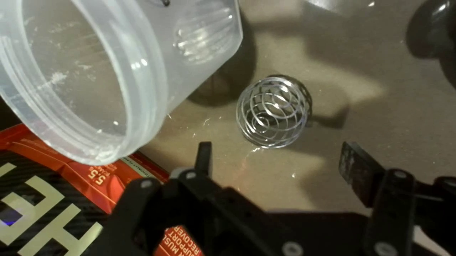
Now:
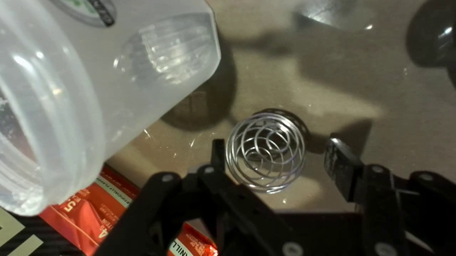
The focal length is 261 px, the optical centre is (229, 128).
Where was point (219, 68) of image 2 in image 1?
[241, 48]
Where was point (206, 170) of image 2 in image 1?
on the gripper
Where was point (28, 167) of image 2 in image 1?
[90, 132]
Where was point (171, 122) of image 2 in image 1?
[195, 100]
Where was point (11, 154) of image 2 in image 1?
[75, 121]
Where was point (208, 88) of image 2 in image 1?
[229, 69]
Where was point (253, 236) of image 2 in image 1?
on the gripper
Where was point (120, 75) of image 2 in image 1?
[176, 54]
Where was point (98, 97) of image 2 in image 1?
[165, 71]
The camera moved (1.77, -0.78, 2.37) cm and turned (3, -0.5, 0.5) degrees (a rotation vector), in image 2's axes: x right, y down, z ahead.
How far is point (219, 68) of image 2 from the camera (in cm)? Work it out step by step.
In image 1: (241, 48)
Lens distortion: small
With the camera's turn undone = (241, 48) rotated by (-3, 0.5, -0.5) degrees = (242, 63)
Disparity in x = 242 − 219 = 23 px
Pixels from centre = 242 − 229 = 13 px
Depth = (focal length × move right − pixels from centre × move ahead) ÷ disparity = (261 × 1.77 − 13 × 2.37) ÷ 23 = (461.97 − 30.81) ÷ 23 = 431.16 ÷ 23 = 18.7 cm
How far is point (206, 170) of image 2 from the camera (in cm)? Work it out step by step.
In image 1: it moves with the camera, so can't triangulate
Estimated depth ≈ 12.2 cm
